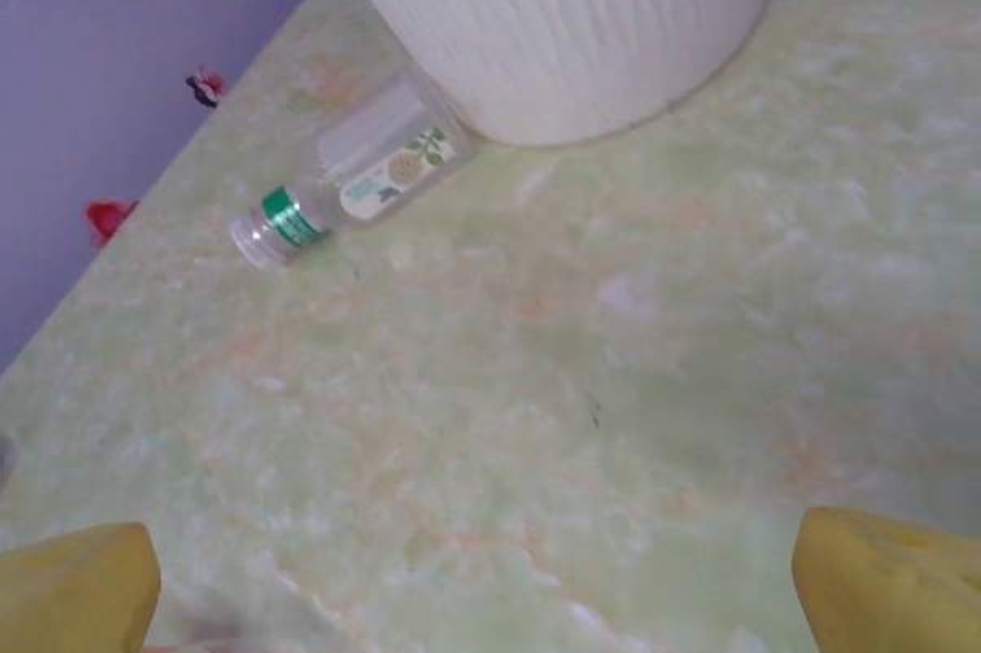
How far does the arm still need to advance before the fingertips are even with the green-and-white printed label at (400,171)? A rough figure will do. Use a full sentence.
Measured along the approach axis, the fingertips are short of the green-and-white printed label at (400,171) by 326 millimetres.

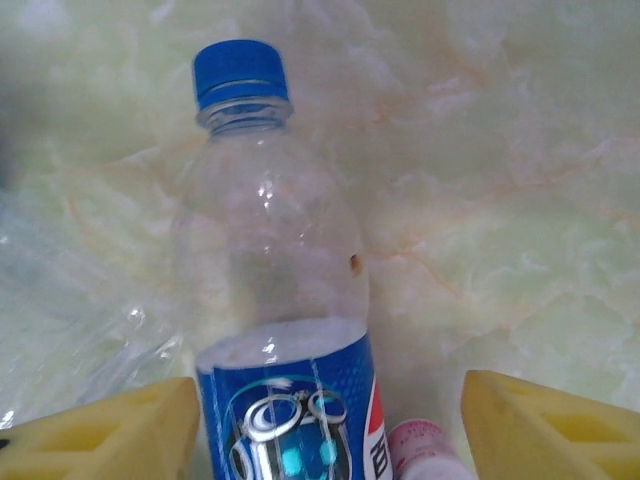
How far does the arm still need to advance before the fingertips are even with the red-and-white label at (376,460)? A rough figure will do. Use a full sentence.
Measured along the approach axis, the fingertips are short of the red-and-white label at (376,460) by 9 millimetres.

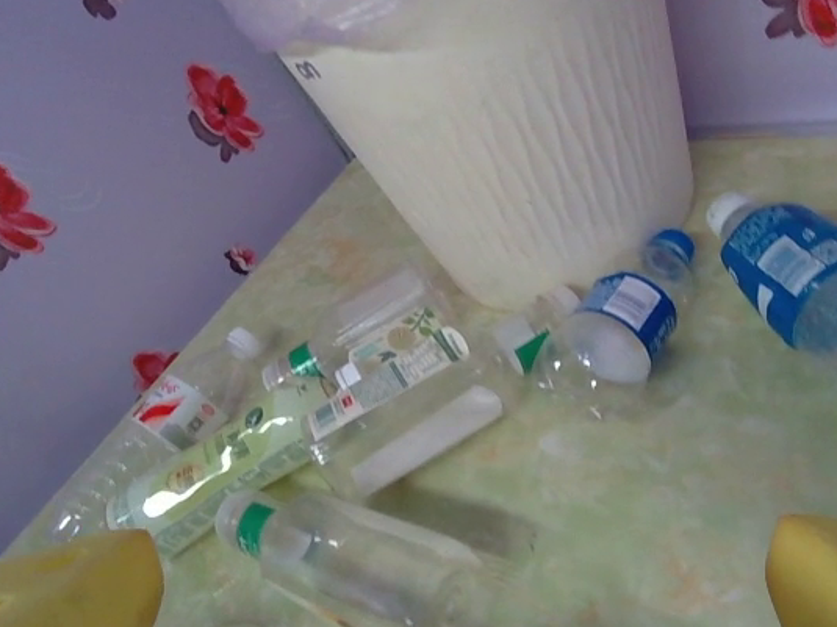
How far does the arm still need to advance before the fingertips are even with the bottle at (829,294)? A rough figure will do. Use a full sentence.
Measured along the approach axis, the fingertips are short of the bottle at (829,294) by 217 millimetres.

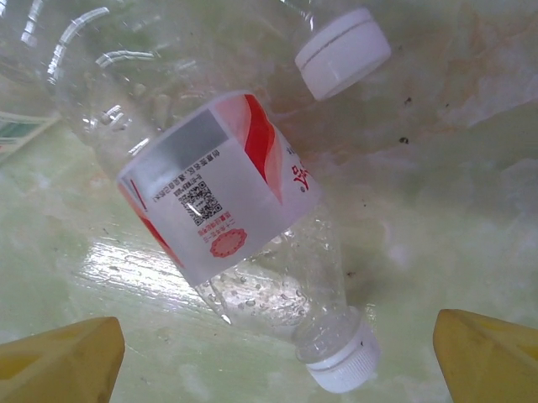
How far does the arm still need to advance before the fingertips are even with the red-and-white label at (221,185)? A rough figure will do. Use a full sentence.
Measured along the approach axis, the fingertips are short of the red-and-white label at (221,185) by 28 millimetres.

